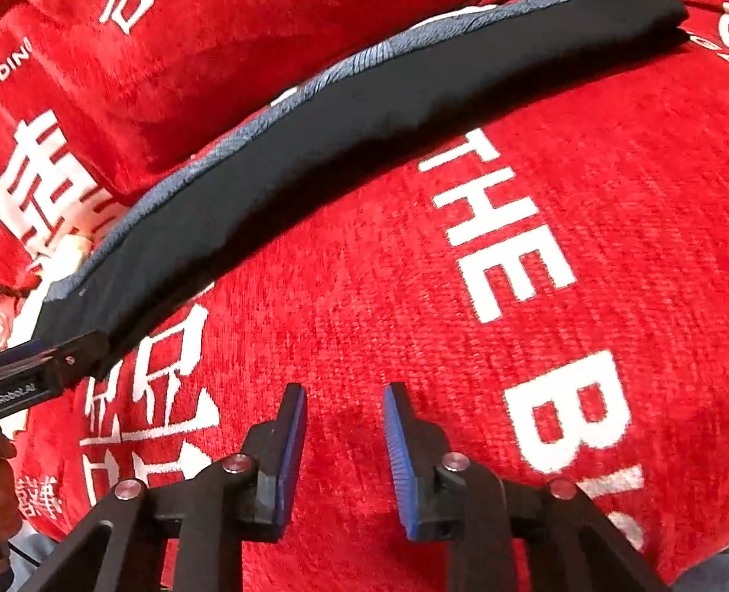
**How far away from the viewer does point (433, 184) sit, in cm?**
Point (433, 184) sits about 16.5 centimeters away.

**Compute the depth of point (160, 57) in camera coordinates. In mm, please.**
342 millimeters, roughly.

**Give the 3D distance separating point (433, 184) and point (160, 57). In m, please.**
They're about 0.431 meters apart.

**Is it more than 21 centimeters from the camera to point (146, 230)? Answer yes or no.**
yes

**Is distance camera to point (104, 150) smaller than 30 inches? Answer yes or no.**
yes

